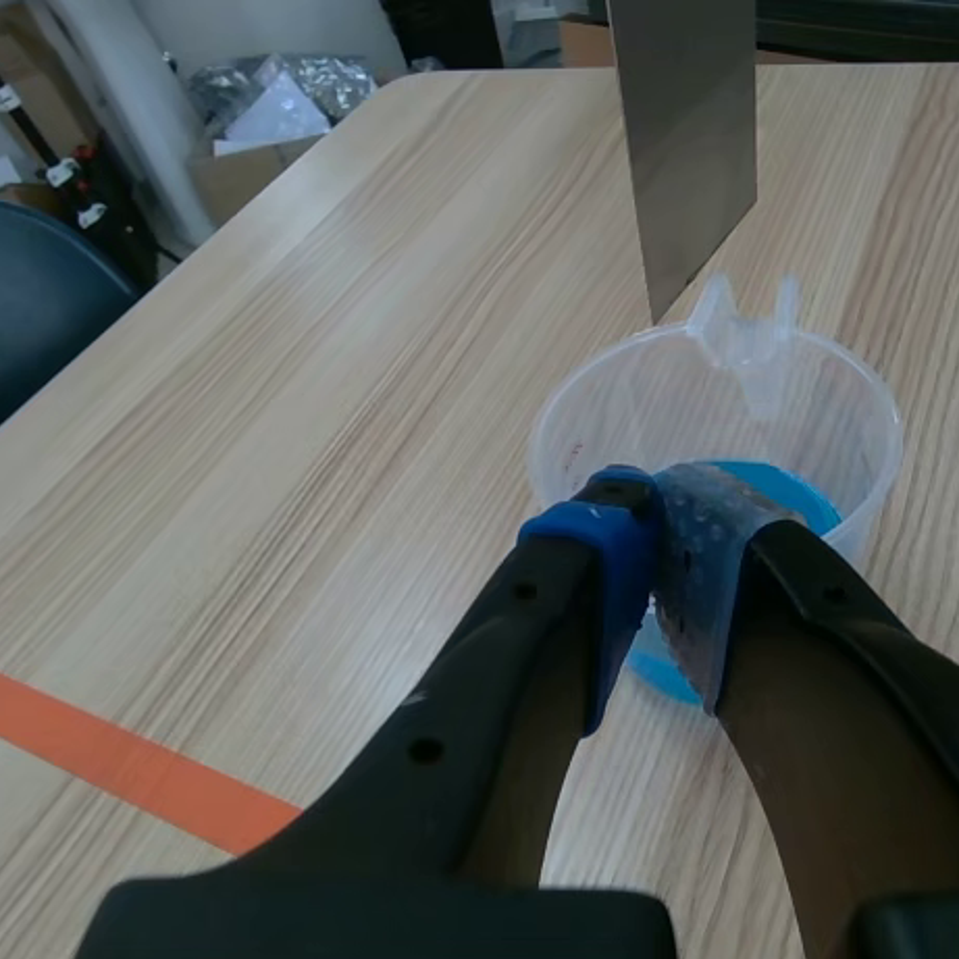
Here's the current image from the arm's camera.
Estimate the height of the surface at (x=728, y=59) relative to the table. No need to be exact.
Roughly 17 cm

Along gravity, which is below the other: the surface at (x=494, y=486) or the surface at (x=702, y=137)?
The surface at (x=494, y=486)

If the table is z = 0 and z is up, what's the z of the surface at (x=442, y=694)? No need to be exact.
Roughly 17 cm

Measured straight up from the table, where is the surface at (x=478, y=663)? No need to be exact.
Roughly 17 cm

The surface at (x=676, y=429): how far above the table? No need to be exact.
Roughly 5 cm

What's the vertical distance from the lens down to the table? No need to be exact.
Roughly 24 cm

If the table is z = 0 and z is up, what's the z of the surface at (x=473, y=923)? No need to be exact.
Roughly 19 cm

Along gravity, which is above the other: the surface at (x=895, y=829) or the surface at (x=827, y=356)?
The surface at (x=895, y=829)

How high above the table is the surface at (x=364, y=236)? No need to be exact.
Roughly 0 cm

